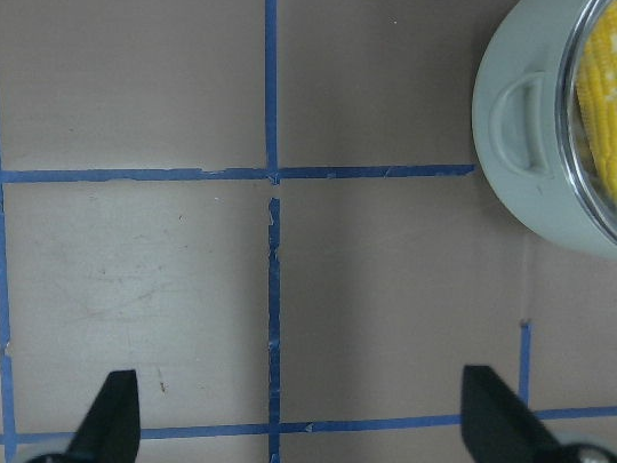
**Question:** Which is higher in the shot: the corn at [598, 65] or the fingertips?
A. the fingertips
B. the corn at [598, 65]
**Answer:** B

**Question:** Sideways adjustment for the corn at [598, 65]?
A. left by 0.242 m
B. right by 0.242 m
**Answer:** B

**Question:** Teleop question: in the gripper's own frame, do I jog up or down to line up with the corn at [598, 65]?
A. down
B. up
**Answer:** B

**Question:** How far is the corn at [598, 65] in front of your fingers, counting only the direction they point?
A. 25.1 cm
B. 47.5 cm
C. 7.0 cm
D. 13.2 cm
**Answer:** A

